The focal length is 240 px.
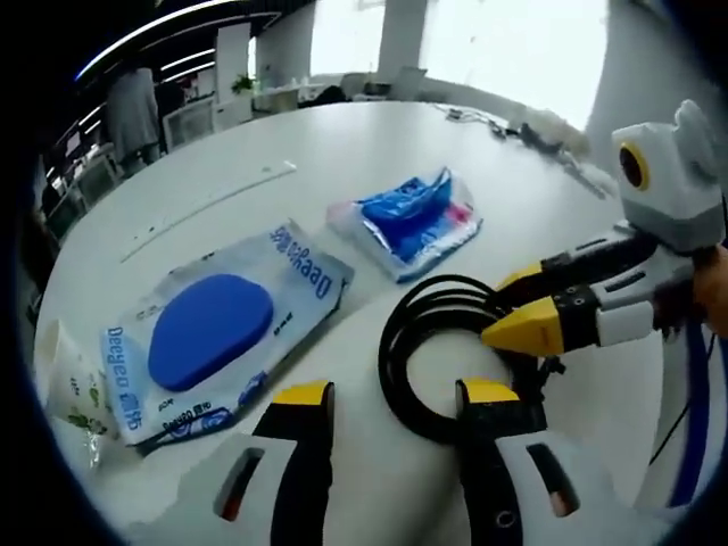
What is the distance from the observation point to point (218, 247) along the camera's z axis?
19.1 cm

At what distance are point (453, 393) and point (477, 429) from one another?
6.2cm

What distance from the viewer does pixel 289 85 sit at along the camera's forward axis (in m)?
2.090

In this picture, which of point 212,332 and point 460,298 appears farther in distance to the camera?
point 460,298

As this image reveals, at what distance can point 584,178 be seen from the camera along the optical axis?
1.882ft

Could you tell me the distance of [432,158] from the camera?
0.377 m

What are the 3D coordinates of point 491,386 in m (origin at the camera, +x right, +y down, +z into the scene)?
(0.048, 0.049, 0.097)

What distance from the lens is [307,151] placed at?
1.177 ft

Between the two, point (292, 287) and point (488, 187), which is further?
point (488, 187)

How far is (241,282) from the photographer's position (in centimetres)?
15.2

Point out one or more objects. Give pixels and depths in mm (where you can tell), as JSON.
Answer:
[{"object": "wipes pack", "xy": [216, 330], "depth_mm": 126}, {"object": "long white strip", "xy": [211, 199], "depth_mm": 248}, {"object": "small packet", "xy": [419, 225], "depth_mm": 214}, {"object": "coiled black cable", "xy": [397, 341]}, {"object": "white table", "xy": [341, 137], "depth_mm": 429}]

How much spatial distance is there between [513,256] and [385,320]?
0.152 meters

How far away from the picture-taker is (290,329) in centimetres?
13.8

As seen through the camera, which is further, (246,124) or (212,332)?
(246,124)

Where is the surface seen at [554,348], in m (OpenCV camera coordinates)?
(0.087, 0.036, 0.102)

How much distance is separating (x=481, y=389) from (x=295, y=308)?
0.120 metres

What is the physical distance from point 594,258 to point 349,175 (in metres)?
0.291

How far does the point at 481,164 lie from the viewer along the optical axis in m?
0.399
